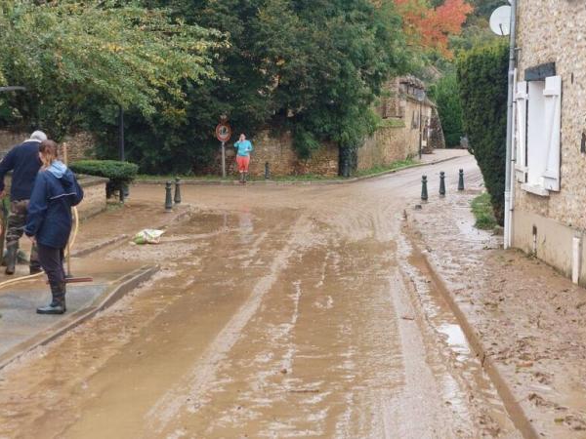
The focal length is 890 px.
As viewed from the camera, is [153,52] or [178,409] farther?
[153,52]

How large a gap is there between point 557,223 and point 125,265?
6.33m

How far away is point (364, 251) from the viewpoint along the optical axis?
15.8 meters

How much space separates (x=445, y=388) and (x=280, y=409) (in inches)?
56.2

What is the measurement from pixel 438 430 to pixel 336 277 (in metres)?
6.89

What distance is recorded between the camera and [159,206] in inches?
929

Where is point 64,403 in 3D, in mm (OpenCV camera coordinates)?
(-1682, 1358, 6618)

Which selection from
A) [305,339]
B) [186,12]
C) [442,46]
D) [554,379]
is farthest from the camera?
[442,46]

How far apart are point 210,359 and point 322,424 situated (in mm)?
2059

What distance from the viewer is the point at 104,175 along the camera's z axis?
73.8 ft

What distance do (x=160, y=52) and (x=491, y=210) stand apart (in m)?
8.77

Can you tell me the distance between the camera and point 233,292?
11.6 m

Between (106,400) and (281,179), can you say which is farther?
(281,179)

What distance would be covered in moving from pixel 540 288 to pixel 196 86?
24355mm

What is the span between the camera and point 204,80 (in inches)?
1324

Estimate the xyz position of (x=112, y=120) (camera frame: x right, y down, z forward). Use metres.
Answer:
(-6.94, -3.82, 34.51)

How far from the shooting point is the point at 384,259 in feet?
48.8

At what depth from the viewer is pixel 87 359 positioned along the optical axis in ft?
26.1

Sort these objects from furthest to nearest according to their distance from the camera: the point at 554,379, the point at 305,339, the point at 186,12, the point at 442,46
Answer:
the point at 442,46 > the point at 186,12 > the point at 305,339 > the point at 554,379

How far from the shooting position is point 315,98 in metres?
35.1

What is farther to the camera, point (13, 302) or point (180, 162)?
point (180, 162)

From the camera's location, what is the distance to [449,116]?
7122 centimetres

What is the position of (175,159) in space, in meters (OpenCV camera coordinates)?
(-4.77, -2.43, 36.28)
